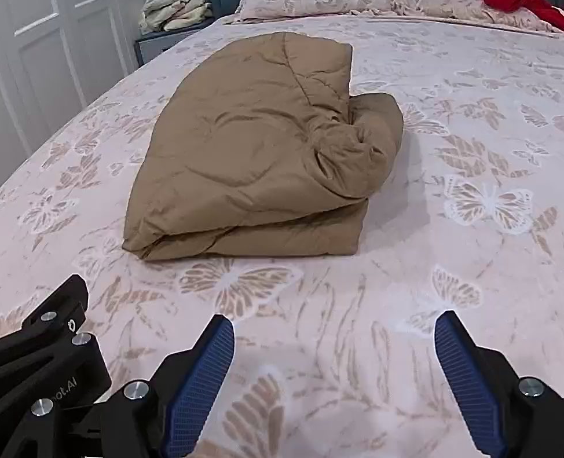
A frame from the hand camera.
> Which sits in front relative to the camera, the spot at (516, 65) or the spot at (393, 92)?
The spot at (393, 92).
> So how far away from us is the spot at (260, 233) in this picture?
~314 millimetres.
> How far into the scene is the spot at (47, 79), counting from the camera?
~1182 millimetres.
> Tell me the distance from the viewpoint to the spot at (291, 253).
~324 millimetres.
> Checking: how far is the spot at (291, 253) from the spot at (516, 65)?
~808 millimetres.
